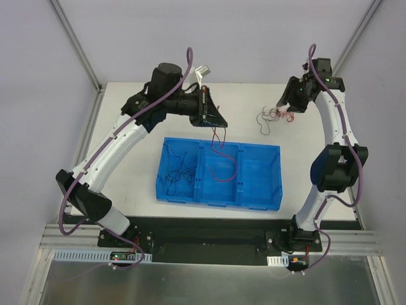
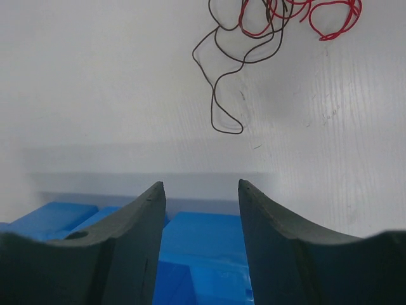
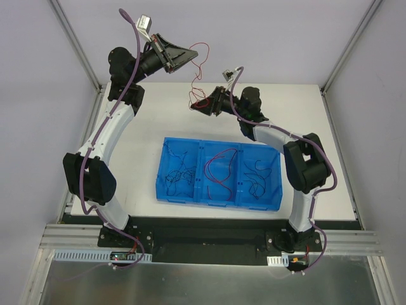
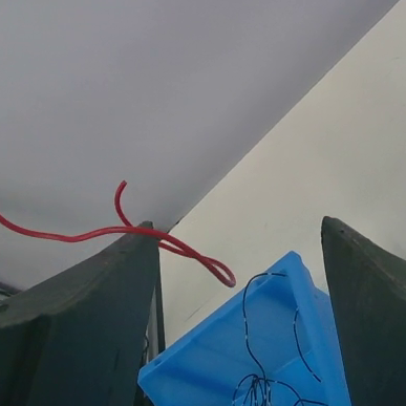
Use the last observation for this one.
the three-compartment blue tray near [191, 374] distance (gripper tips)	0.29 m.
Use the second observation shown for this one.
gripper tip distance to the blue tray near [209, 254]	0.16 m.
